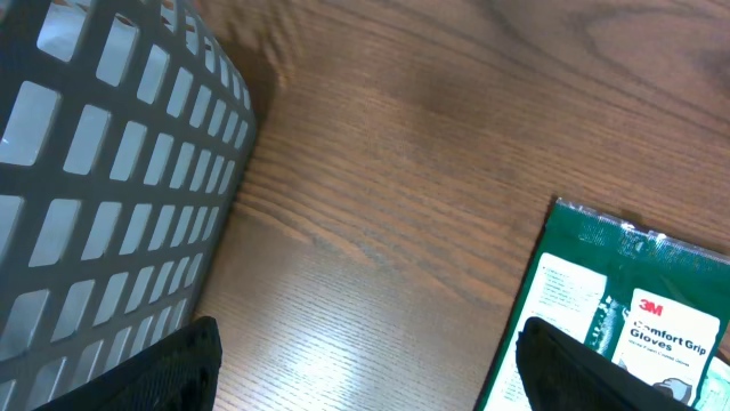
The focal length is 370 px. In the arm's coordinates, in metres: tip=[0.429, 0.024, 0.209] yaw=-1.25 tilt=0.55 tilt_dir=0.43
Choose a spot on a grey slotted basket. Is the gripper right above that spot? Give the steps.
Grey slotted basket: pixel (128, 127)
Spot straight below the gripper: (383, 269)
Offset right in the picture ≈ -0.104 m
Offset up in the picture ≈ 0.071 m
Picture right, in the arm's axes = (cos(yaw), sin(yaw)) = (cos(-1.25), sin(-1.25)) = (0.315, -0.949)
Picture up, in the arm's axes = (-sin(yaw), cos(yaw)) = (0.949, 0.315)
Move = offset right × picture right + offset up × picture up = -0.104 × (0.315, -0.949) + 0.071 × (0.949, 0.315) = (0.035, 0.121) m
Target = tip + move = (0.429, 0.024) + (0.035, 0.121) = (0.464, 0.145) m
Distance to move = √(0.035² + 0.121²) = 0.126 m
Lined up (within 0.02 m)? 0.126 ≥ 0.02, so no
